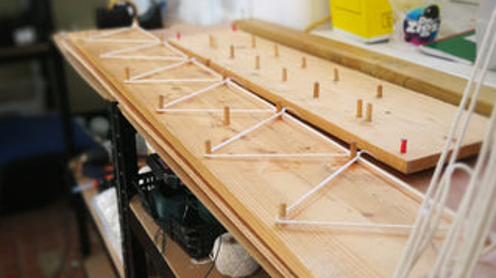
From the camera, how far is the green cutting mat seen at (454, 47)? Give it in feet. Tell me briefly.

Looks like 6.6 feet.

